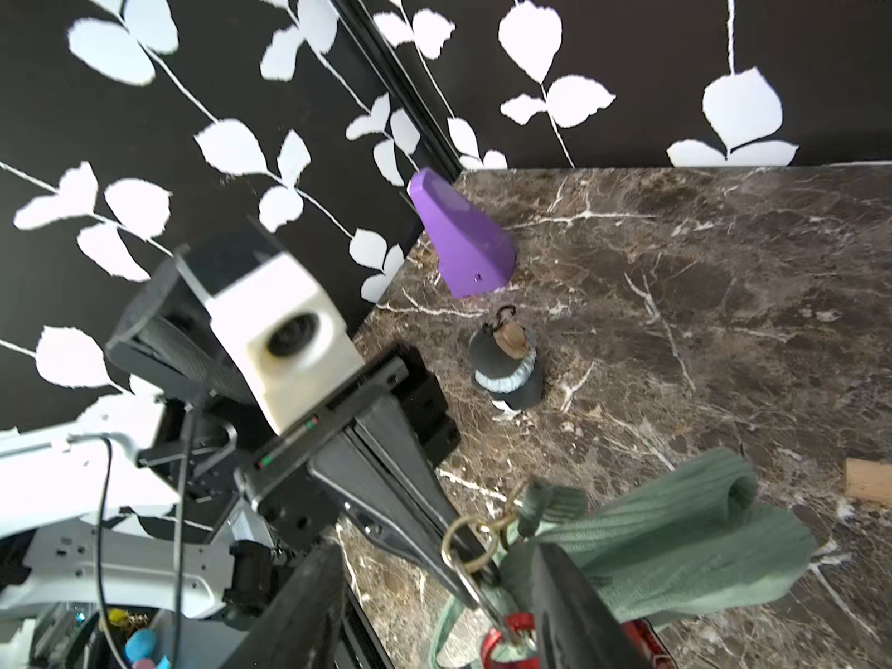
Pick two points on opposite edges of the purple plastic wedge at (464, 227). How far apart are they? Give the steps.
Real size ≈ 17.1 cm
Edge pixels: (446, 181), (489, 291)
Apparent size = √((489 - 446)² + (291 - 181)²) = 118 px
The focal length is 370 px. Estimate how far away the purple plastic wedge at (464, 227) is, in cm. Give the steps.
Depth = focal length × real size / apparent size = 370 × 17.1 / 118 = 53.6 cm
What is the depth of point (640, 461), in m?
0.384
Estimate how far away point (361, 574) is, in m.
0.520
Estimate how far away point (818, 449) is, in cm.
31.2
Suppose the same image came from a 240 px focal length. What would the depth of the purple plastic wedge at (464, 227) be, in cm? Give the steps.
Depth = focal length × real size / apparent size = 240 × 17.1 / 118 = 34.8 cm
